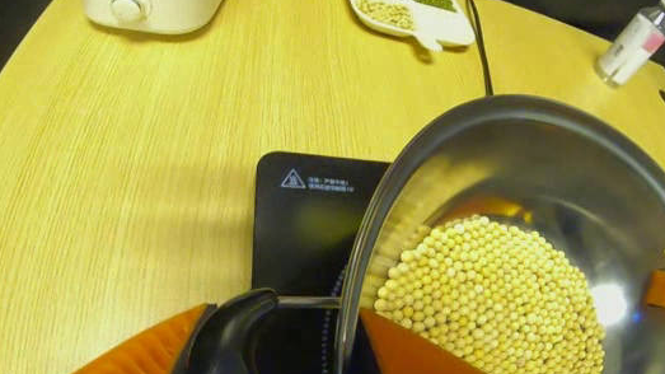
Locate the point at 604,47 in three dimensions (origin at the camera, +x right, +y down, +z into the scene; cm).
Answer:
(53.0, -27.6, 60.6)

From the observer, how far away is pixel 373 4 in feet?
1.370

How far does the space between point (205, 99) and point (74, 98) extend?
0.111m

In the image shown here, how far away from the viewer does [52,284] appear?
203 mm

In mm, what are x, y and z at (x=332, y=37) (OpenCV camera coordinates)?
(3, -172, 391)

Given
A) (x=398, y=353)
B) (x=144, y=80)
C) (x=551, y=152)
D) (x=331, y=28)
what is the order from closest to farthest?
(x=398, y=353)
(x=551, y=152)
(x=144, y=80)
(x=331, y=28)

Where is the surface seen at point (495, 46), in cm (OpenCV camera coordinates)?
(22.0, -20.2, 47.7)

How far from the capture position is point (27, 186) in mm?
226

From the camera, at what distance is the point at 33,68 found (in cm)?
27.3

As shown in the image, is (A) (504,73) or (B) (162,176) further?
(A) (504,73)

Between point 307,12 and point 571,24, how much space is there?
20.79 inches

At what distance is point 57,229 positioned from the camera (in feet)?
0.725

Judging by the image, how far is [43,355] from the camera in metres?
0.178

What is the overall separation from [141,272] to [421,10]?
431 mm

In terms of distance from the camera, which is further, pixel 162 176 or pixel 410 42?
pixel 410 42

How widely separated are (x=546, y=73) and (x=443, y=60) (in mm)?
180

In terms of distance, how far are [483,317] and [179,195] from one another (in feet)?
0.678

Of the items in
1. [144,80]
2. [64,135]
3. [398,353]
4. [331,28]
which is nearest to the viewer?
[398,353]

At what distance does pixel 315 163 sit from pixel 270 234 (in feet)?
0.191

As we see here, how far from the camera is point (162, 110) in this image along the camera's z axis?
29.0cm

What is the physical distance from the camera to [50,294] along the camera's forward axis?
199 millimetres

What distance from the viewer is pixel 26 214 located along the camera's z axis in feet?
0.712

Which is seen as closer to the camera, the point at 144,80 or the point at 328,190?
the point at 328,190
